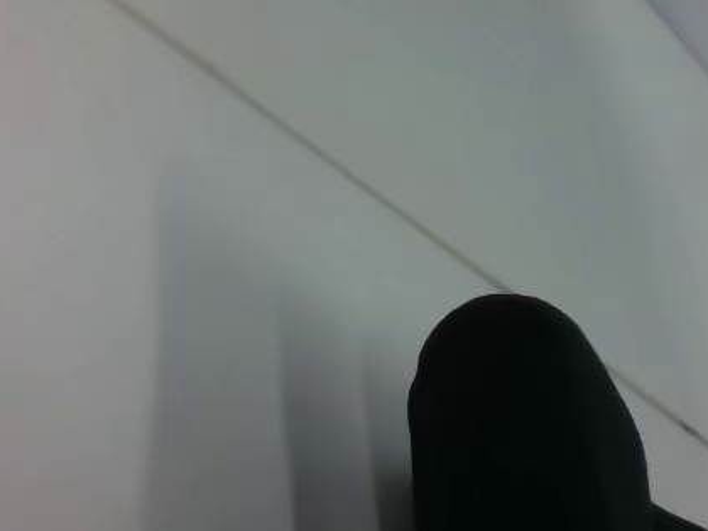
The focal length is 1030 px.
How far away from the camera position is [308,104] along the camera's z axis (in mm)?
332

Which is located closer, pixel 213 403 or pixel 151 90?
pixel 213 403

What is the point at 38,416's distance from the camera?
0.184 metres

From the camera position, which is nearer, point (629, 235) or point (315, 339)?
point (315, 339)

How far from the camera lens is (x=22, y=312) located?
0.194m

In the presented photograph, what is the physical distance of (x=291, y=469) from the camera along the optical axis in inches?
9.12

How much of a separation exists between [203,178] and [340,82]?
0.360ft

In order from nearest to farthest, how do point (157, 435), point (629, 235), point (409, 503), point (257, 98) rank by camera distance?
point (157, 435), point (409, 503), point (257, 98), point (629, 235)

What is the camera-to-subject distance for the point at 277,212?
28.3cm

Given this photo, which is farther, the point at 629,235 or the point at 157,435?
the point at 629,235

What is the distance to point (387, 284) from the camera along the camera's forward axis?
311 millimetres

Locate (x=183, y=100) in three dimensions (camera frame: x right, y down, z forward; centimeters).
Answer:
(-4.6, -4.4, 27.5)

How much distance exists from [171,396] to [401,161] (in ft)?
0.566

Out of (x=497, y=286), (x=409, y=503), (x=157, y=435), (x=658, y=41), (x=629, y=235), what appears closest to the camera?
(x=157, y=435)

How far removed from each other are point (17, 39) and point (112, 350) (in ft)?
0.262

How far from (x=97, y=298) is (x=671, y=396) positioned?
320 mm

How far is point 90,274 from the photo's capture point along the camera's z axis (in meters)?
0.213

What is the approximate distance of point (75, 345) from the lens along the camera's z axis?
20.0 centimetres

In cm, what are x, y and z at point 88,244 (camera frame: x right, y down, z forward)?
(-5.6, -0.4, 21.8)

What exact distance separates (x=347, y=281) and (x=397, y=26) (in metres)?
0.174

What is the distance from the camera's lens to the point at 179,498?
20.1cm

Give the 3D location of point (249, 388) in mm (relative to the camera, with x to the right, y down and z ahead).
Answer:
(-24, 28, 235)
